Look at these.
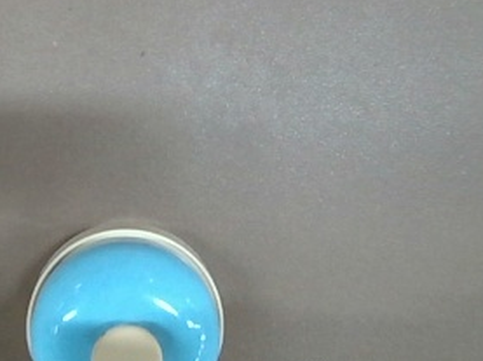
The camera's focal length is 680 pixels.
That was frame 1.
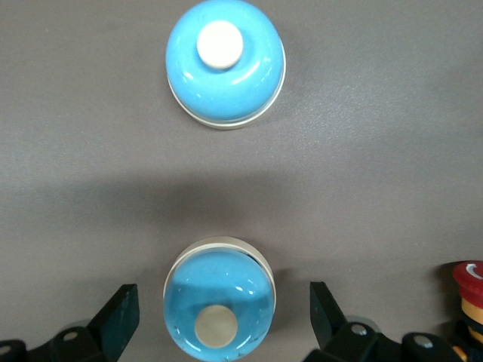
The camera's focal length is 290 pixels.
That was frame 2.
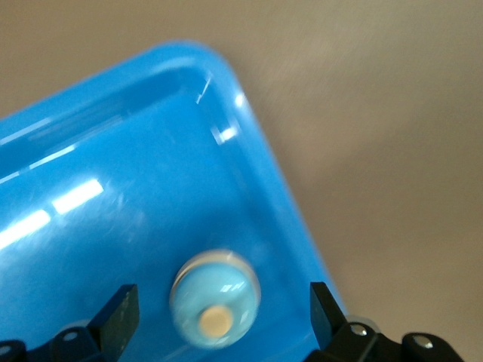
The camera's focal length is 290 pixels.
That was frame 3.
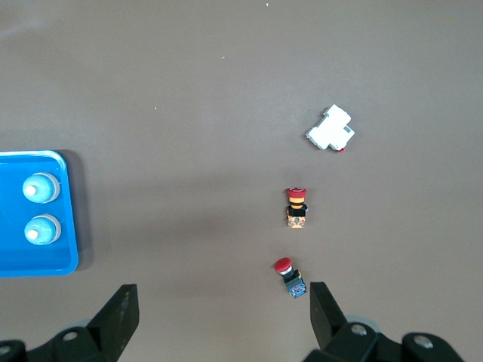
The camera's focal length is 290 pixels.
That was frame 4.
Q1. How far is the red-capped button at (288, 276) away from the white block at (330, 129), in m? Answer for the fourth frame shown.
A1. Around 0.307m, point to point.

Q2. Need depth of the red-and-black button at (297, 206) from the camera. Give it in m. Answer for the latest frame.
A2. I'd say 0.578m.

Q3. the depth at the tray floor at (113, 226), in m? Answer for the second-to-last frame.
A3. Looks like 0.214m.

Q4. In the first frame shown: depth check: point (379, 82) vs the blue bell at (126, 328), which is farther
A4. The more distant is point (379, 82).

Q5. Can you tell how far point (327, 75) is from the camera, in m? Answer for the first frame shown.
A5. It's roughly 0.232m from the lens.

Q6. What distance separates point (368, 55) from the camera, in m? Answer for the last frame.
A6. 0.559m from the camera.

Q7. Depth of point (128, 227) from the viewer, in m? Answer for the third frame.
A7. Estimated at 0.215m.

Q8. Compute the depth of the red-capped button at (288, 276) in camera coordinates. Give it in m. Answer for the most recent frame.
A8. I'd say 0.601m.

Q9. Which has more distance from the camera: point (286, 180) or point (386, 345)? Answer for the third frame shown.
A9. Point (286, 180) sits farther back.

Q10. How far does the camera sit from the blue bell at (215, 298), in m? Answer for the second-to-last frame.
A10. 0.184m from the camera.

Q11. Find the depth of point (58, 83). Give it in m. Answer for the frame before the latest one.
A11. Approximately 0.204m.

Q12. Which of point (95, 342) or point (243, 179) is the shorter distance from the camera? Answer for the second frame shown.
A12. Closer: point (95, 342)

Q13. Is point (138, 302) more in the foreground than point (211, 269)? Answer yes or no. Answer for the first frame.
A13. Yes

